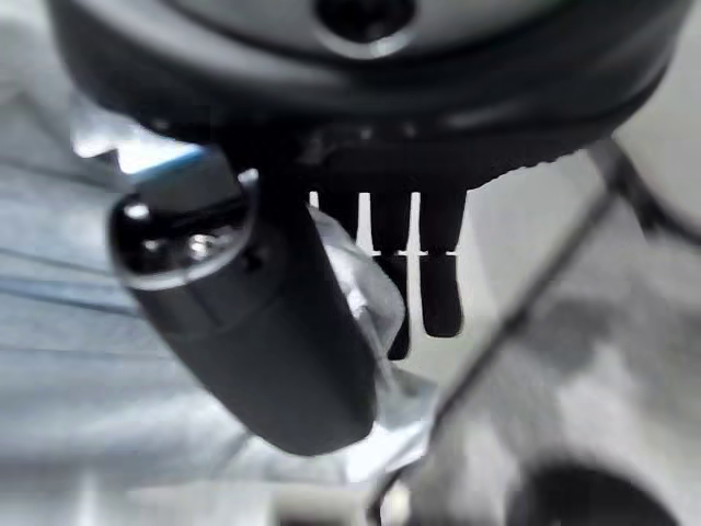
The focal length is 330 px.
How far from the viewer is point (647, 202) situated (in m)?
0.61

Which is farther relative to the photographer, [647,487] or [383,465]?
[647,487]

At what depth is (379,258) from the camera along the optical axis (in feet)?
0.48

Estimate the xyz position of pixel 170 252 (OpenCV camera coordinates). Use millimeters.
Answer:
(-33, -4, 61)

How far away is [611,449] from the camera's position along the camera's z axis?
0.57 m

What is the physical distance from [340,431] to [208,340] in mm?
52

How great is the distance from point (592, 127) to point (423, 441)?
114 mm

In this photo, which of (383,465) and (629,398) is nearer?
(383,465)

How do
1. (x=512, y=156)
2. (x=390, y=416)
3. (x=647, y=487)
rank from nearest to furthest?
(x=512, y=156), (x=390, y=416), (x=647, y=487)

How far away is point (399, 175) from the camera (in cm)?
7.8

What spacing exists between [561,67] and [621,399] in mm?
745

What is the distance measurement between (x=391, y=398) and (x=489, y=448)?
0.75m

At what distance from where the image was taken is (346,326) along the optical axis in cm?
8.6

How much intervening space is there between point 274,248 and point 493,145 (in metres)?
0.05

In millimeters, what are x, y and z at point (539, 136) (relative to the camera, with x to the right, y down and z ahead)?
(37, -27, 64)

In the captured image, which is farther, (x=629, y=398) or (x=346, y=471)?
(x=629, y=398)

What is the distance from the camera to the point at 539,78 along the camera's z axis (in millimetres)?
53

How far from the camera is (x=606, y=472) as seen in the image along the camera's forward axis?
56.3 centimetres

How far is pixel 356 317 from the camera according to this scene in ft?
0.33

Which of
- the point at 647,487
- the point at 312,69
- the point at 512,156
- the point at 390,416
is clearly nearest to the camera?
the point at 312,69

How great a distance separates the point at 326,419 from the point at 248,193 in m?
0.07

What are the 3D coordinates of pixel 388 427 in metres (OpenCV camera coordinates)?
(0.014, 0.057, 0.122)

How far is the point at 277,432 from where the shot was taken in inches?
3.68
